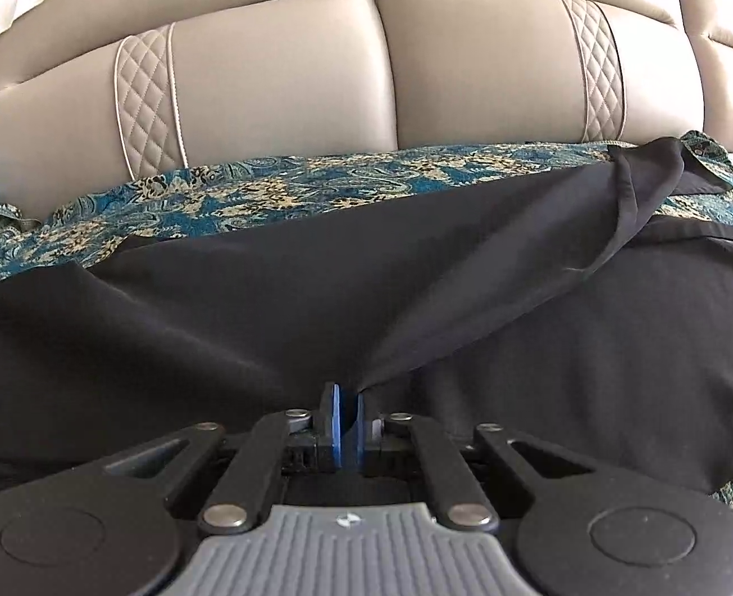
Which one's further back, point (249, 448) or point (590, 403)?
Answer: point (590, 403)
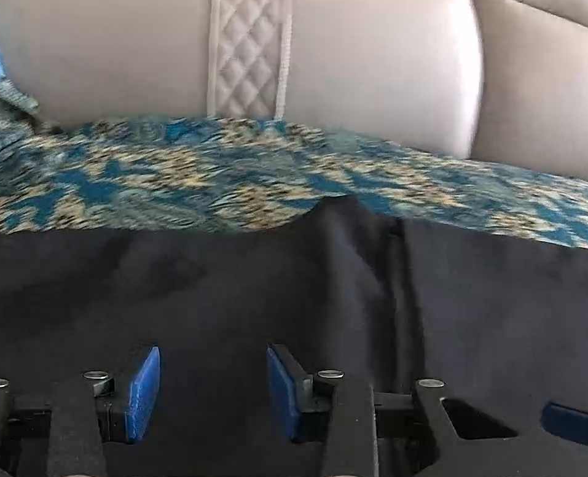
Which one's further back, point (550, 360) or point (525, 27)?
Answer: point (525, 27)
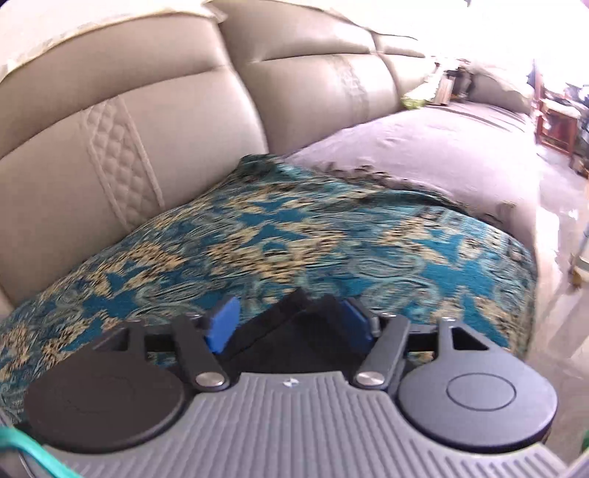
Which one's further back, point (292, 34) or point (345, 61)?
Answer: point (345, 61)
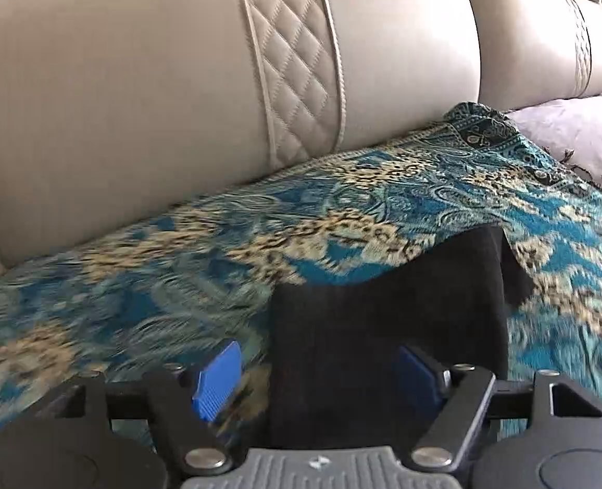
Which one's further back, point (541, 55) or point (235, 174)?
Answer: point (541, 55)
